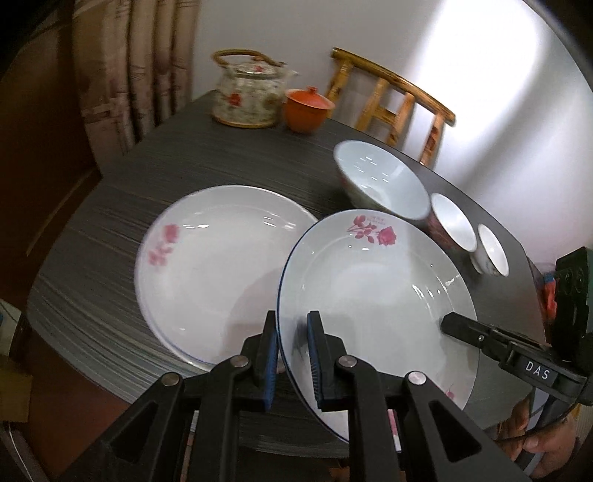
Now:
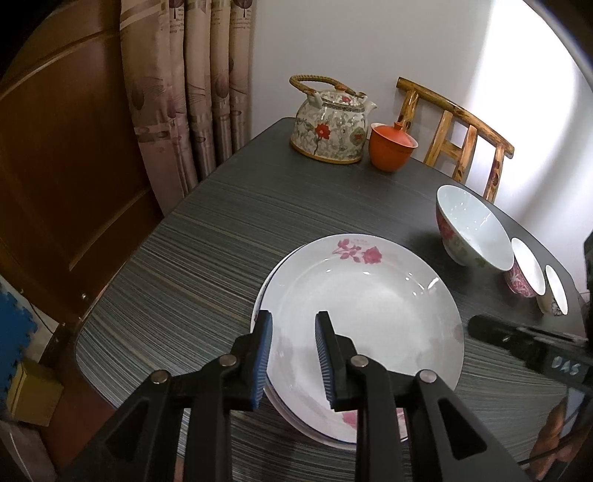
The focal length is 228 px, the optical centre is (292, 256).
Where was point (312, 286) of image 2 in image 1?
[195, 228]
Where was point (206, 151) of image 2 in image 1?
[146, 126]
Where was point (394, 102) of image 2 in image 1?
[329, 71]
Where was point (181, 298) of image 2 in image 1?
[101, 250]
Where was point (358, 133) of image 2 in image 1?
[270, 99]
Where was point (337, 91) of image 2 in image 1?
[255, 62]
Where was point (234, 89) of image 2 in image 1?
[175, 66]
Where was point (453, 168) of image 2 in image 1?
[386, 132]
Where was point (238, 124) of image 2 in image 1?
[178, 98]
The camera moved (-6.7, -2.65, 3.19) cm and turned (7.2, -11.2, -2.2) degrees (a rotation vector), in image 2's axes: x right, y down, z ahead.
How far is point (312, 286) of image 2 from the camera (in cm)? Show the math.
In image 1: (195, 228)
Lens distortion: too large to triangulate
Depth ~ 18.3 cm
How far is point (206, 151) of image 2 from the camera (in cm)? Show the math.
In image 1: (146, 126)
Lens distortion: too large to triangulate
Depth ~ 64.7 cm
